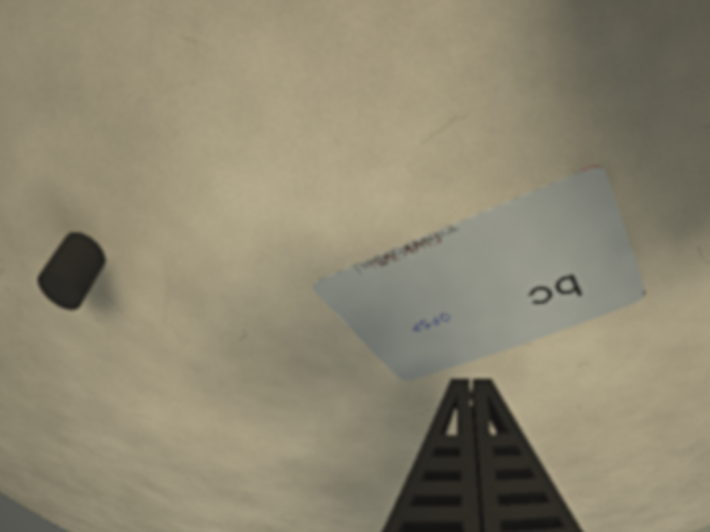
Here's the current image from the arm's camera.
> Estimate the distance that separates pixel (x=424, y=377) and the cap at (x=71, y=271). Use inches. Round it.
~5 inches
> How much further from the camera does pixel (x=377, y=519) appear to be than the card at (x=492, y=279), in inches? Round it.
~6 inches
> How far into the scene is the cap at (x=71, y=271), counting from the camera, in inches? Round it.
~5 inches
> So how far is pixel (x=377, y=519) from the card at (x=492, y=279), in inches? Round it.
~8 inches
> Seen from the camera, which is farther off, pixel (x=424, y=377) or pixel (x=162, y=242)?
pixel (x=424, y=377)
